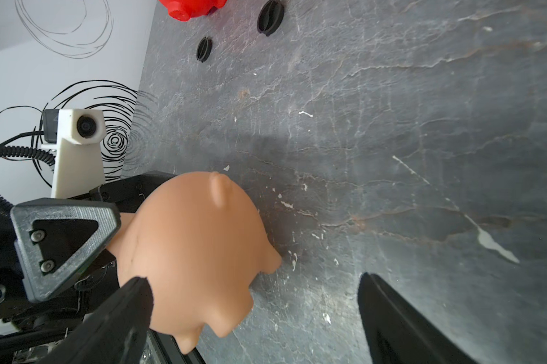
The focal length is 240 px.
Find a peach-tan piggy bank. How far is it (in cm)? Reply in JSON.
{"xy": [193, 241], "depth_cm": 14.8}
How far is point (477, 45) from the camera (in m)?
0.128
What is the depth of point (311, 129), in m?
0.200
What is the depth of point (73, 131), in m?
0.217
